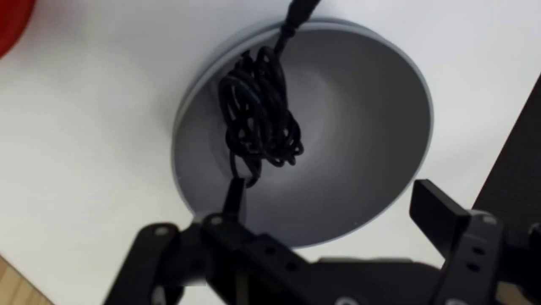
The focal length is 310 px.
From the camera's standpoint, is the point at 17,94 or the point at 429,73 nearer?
the point at 17,94

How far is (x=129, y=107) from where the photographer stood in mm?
245

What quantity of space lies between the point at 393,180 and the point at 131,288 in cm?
20.0

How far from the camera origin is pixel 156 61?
22.8cm

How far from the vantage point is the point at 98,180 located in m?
0.280

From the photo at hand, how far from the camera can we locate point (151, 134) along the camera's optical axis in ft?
0.861

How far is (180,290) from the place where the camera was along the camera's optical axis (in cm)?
11.1

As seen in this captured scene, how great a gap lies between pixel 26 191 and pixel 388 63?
31.0 centimetres

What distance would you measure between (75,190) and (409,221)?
38.9 centimetres

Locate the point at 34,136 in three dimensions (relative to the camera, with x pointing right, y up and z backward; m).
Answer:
(-0.186, 0.014, -0.244)

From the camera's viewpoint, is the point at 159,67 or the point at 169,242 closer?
the point at 169,242

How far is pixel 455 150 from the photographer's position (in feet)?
1.142

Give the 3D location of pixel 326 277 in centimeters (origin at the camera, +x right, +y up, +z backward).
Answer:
(1.4, -3.1, -7.7)

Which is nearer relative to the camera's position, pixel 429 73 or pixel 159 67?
pixel 159 67

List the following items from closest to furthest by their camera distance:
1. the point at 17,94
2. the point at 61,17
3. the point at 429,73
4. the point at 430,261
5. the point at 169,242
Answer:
the point at 169,242, the point at 61,17, the point at 17,94, the point at 429,73, the point at 430,261

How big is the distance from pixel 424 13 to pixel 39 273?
0.454 m

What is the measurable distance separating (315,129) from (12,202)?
277 millimetres

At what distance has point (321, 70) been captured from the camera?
24.0 cm

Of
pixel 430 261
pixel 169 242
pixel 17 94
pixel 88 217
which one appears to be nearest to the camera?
pixel 169 242

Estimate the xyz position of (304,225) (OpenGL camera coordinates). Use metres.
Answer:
(0.028, -0.060, -0.259)

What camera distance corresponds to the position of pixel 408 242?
0.444m

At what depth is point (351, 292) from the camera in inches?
2.86

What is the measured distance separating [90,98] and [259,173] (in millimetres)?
142
